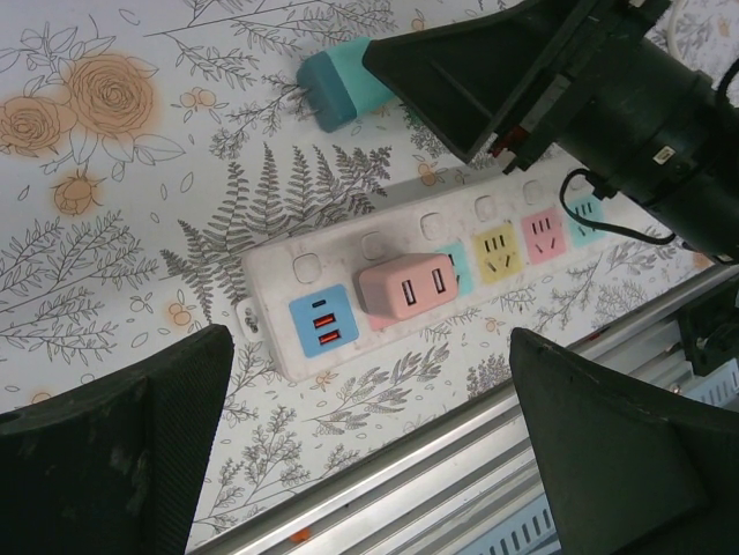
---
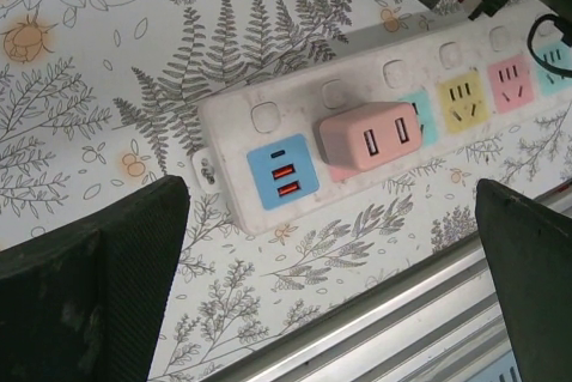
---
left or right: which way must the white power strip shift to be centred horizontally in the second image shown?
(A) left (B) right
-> (A) left
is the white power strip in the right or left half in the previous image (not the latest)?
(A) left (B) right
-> (B) right
